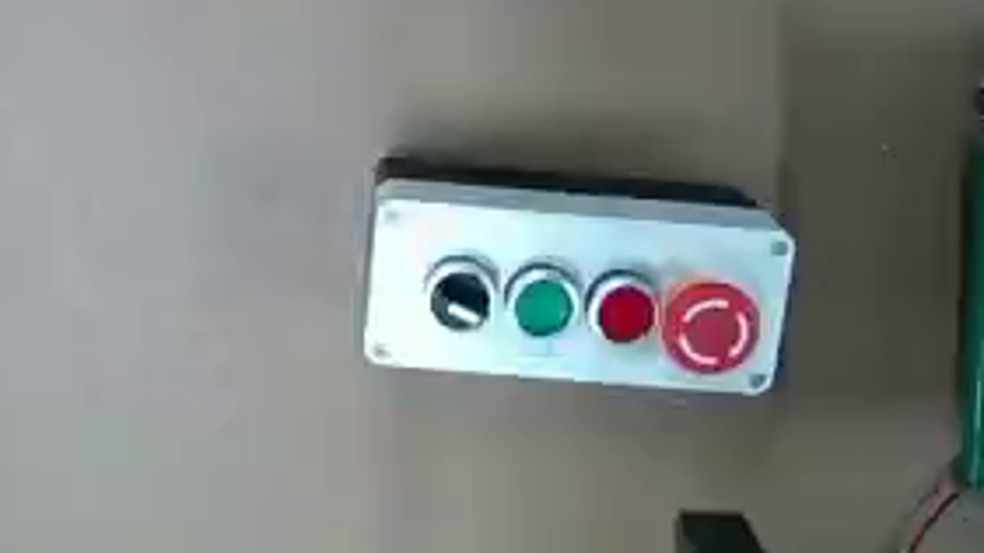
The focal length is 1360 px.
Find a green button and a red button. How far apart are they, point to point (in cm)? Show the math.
Green button: pixel (541, 302), depth ≈ 54.4 cm
Red button: pixel (712, 320), depth ≈ 53.6 cm
Difference across the image ≈ 6.7 cm
Depth difference = 54.4 − 53.6 = 0.8 cm
Distance = √(difference across the image² + depth difference²) = √(6.7² + 0.8²) = 6.7 cm
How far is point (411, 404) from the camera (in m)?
0.63
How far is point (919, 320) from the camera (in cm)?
62.8
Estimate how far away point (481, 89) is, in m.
0.60
